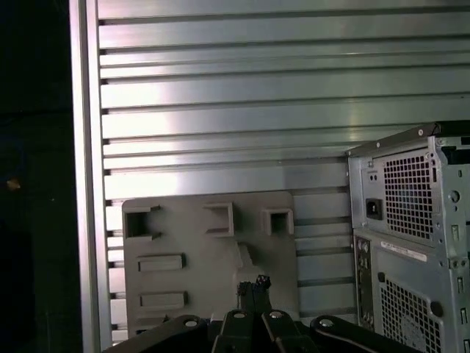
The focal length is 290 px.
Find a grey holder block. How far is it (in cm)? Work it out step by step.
Position in the image: (277, 220)
Edges: (263, 222), (293, 221)
Apparent size = √((293 − 263)² + (222 − 221)²) = 30 px
Actual size ≈ 3.5 cm
Distance = focal length × actual size ÷ apparent size = 290 × 3.5 ÷ 30 = 33.8 cm
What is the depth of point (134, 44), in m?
0.381
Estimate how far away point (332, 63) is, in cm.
38.6
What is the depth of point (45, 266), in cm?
115.8
